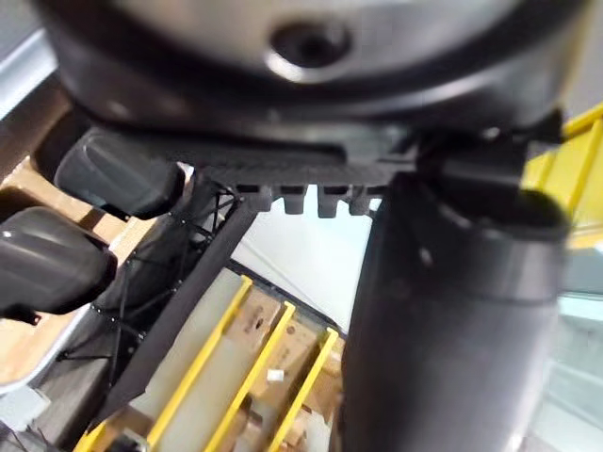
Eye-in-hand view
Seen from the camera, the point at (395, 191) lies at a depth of 5 centimetres.
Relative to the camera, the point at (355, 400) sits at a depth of 6 centimetres.
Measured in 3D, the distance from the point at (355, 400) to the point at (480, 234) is 5 centimetres.
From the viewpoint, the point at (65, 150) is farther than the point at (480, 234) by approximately 28 centimetres.
